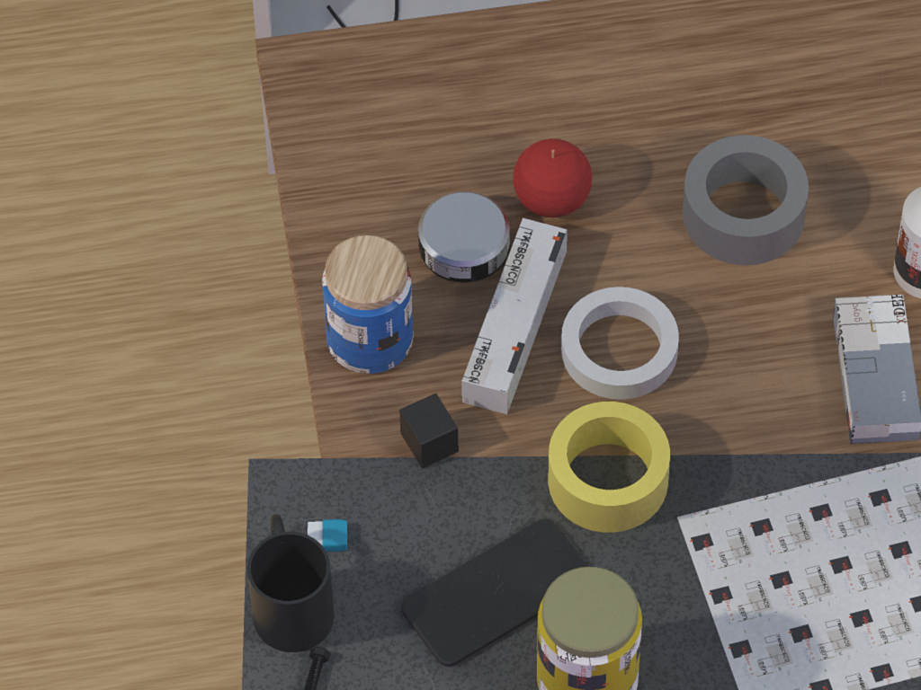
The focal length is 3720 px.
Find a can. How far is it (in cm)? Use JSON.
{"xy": [463, 237], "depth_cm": 345.1}
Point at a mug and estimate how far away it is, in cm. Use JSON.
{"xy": [290, 589], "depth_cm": 329.0}
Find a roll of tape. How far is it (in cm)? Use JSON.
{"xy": [749, 167], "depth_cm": 350.5}
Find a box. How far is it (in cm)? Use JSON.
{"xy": [877, 369], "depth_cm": 337.2}
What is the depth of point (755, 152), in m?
3.484
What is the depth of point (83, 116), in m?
4.630
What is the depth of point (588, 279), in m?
3.467
